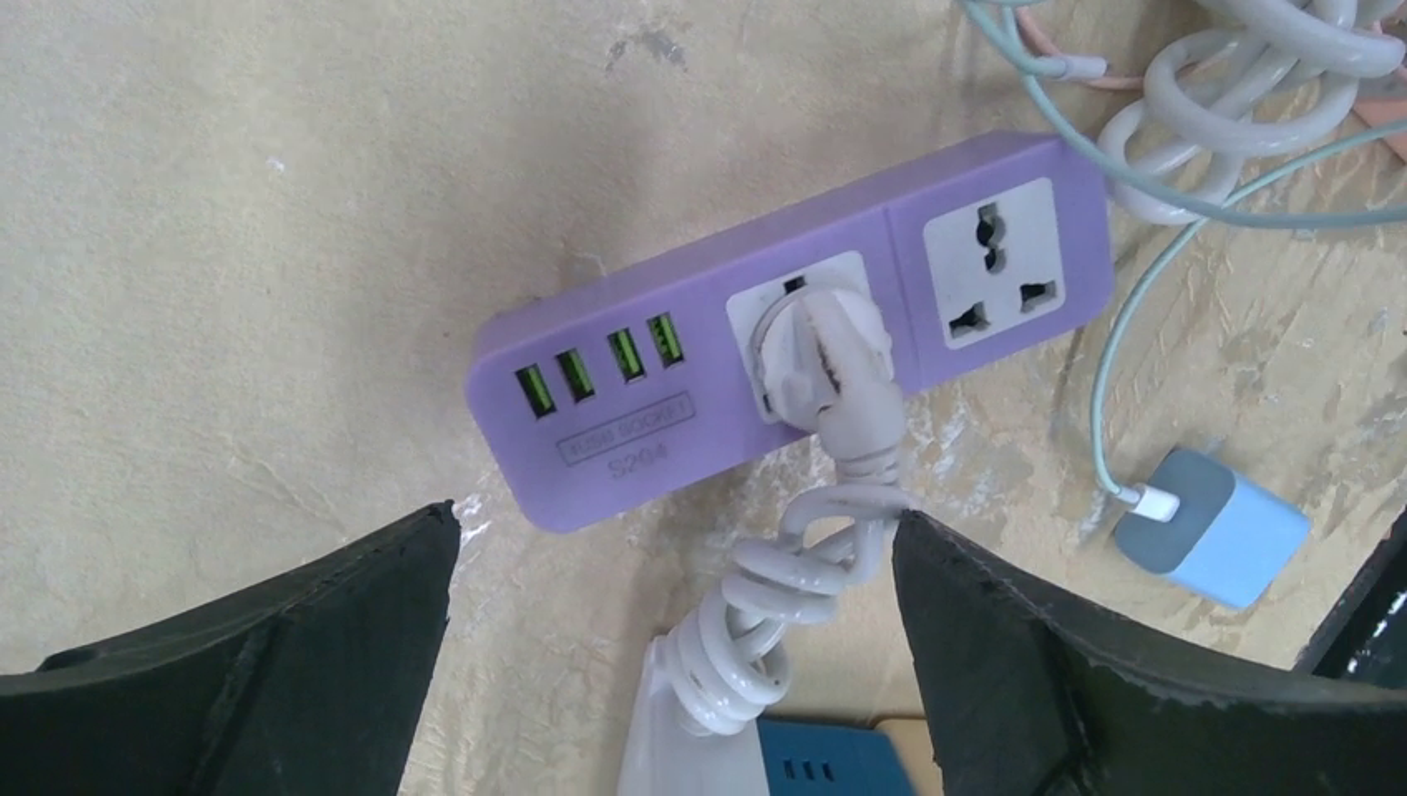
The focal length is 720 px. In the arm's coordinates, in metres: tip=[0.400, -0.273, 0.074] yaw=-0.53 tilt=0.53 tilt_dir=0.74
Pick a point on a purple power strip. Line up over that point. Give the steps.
Purple power strip: pixel (666, 427)
Going straight down, the gripper lands at: (662, 471)
Gap right in the image ~ 0.001 m
Gap up in the image ~ 0.011 m
Image right, in the arm's axes = (cos(yaw), sin(yaw)) = (cos(-0.53), sin(-0.53)) = (0.863, -0.506)
Image up, in the arm's axes = (-sin(yaw), cos(yaw)) = (0.506, 0.863)
Move = gap right * image right + gap up * image up = 0.001 * (0.863, -0.506) + 0.011 * (0.506, 0.863) = (0.006, 0.009) m
Goal = tip + move = (0.400, -0.273) + (0.006, 0.009) = (0.406, -0.264) m
Distance to move = sqrt(0.006**2 + 0.009**2) = 0.011 m
Lined up before the move (within 0.02 m)? 0.011 < 0.02, so yes
